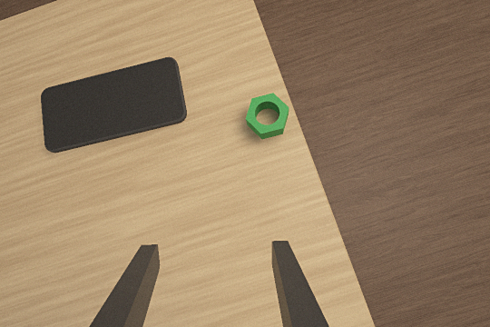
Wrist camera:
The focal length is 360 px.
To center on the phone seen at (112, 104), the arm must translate left.
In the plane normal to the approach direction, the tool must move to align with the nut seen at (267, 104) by 4.4 centimeters to the right and 1.6 centimeters up.
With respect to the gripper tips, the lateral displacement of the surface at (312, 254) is 8.4 centimeters to the right.
